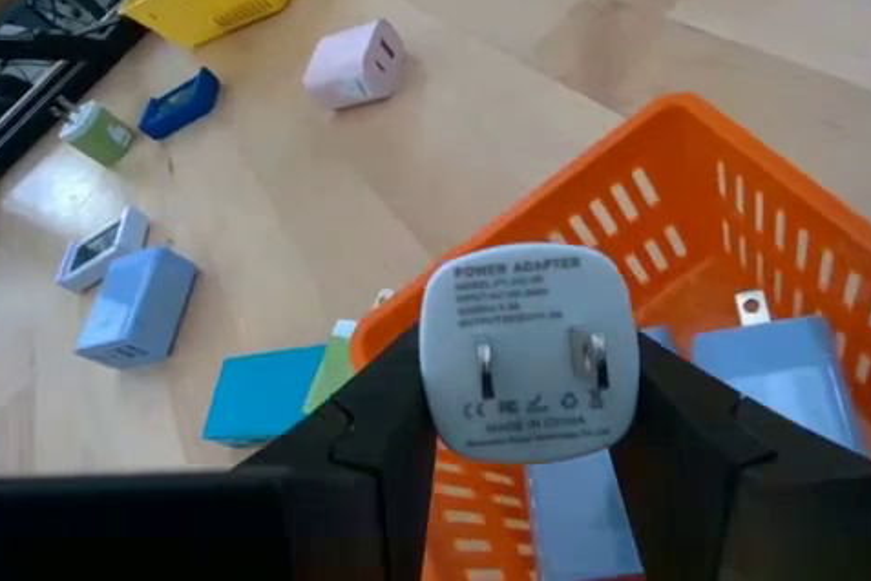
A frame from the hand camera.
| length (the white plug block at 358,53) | 2 inches |
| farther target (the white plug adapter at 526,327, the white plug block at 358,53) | the white plug block |
